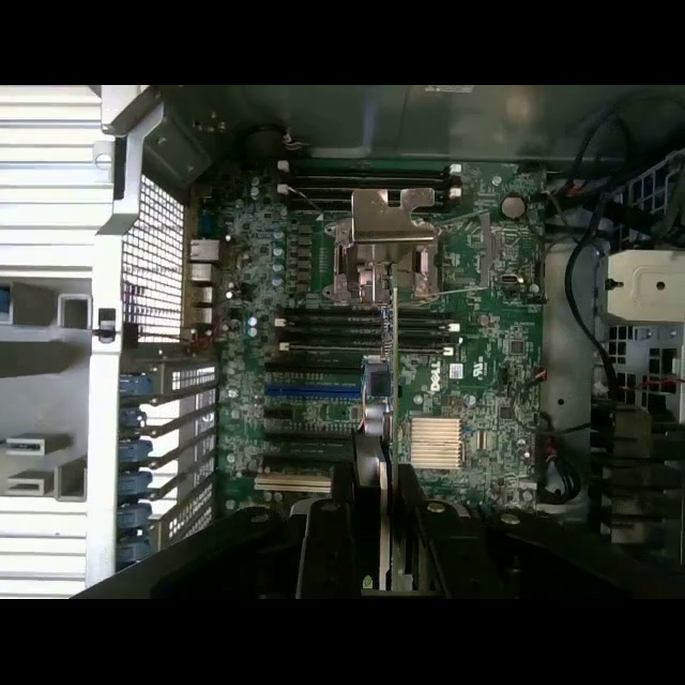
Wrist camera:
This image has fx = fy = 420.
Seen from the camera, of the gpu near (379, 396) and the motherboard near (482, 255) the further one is the motherboard.
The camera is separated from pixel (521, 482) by 36 centimeters.
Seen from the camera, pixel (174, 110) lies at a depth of 26 centimeters.
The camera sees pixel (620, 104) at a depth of 27 centimeters.
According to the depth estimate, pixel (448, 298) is 37 centimeters from the camera.
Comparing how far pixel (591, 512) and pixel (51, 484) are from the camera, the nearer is pixel (591, 512).
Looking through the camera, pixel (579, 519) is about 36 centimeters away.
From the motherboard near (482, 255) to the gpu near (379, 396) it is 26 centimeters.
